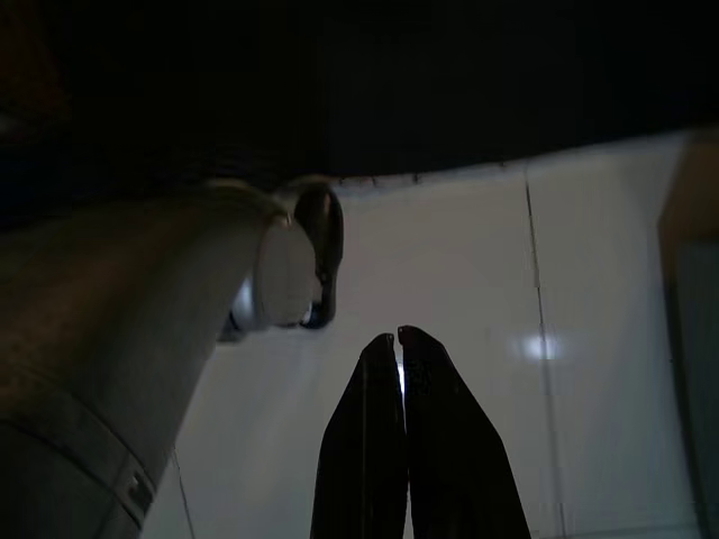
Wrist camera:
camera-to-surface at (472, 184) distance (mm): 610
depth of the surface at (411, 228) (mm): 620
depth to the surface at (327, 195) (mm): 587
